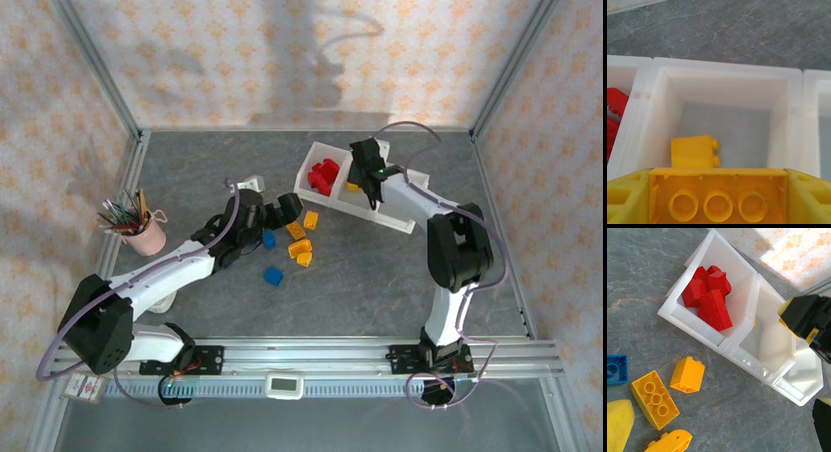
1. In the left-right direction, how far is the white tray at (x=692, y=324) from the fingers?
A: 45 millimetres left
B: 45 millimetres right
A: 45 millimetres left
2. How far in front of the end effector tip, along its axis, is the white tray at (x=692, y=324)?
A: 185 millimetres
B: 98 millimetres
A: 185 millimetres
